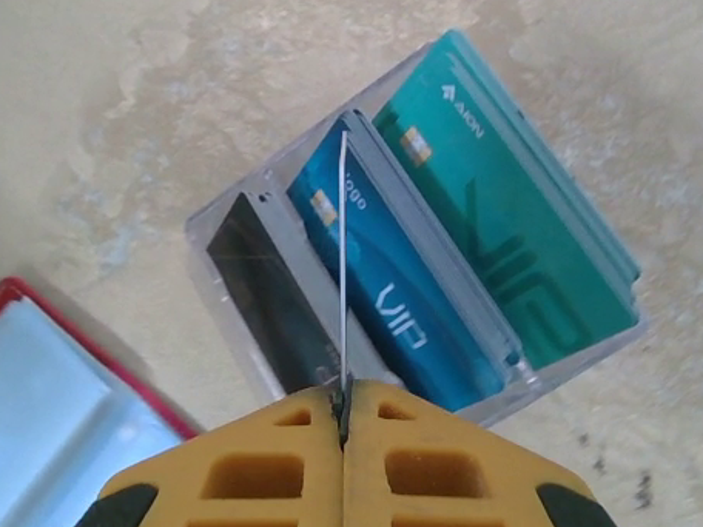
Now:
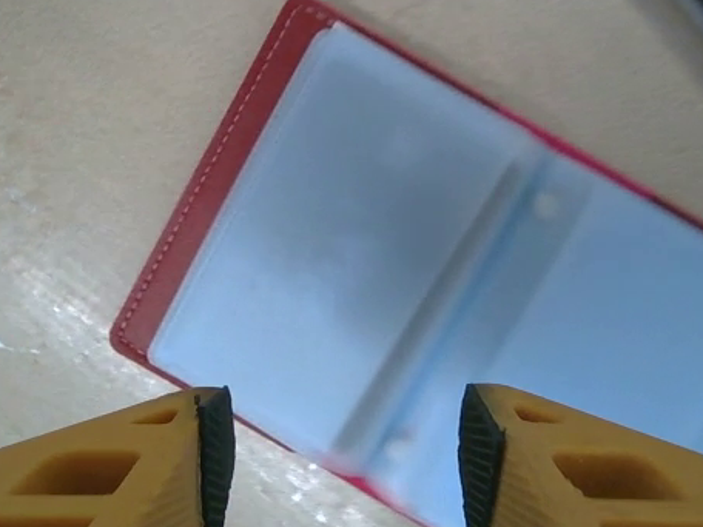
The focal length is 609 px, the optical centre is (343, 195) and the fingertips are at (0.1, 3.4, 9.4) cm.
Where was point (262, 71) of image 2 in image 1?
out of view
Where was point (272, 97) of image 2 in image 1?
out of view
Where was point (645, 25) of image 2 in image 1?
[212, 323]
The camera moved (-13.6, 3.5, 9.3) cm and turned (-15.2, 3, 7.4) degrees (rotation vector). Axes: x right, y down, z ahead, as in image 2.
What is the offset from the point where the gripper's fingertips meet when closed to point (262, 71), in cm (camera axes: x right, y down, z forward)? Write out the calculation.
Same point in image 1: out of view, so can't triangulate
Depth by eye: about 15.7 cm
Right of the camera = (x - centre x) * depth / focal length = (262 - 343) * 15.7 / 609 = -2.1 cm
Down from the camera = (y - centre y) * depth / focal length = (71 - 195) * 15.7 / 609 = -3.2 cm
From the fingertips = (right, down, depth) - fingertips = (-2.1, -3.2, 15.7) - (0.1, 3.4, 9.4) = (-2.2, -6.6, 6.3) cm
Is that point where the fingertips would close? no
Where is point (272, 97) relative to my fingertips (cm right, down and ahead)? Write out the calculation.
Same point in image 1: out of view, so can't triangulate
Depth by eye: about 15.7 cm
Right of the camera = (x - centre x) * depth / focal length = (272 - 343) * 15.7 / 609 = -1.8 cm
Down from the camera = (y - centre y) * depth / focal length = (97 - 195) * 15.7 / 609 = -2.5 cm
From the fingertips = (right, down, depth) - fingertips = (-1.8, -2.5, 15.7) - (0.1, 3.4, 9.4) = (-1.9, -5.9, 6.3) cm
Is that point where the fingertips would close? no
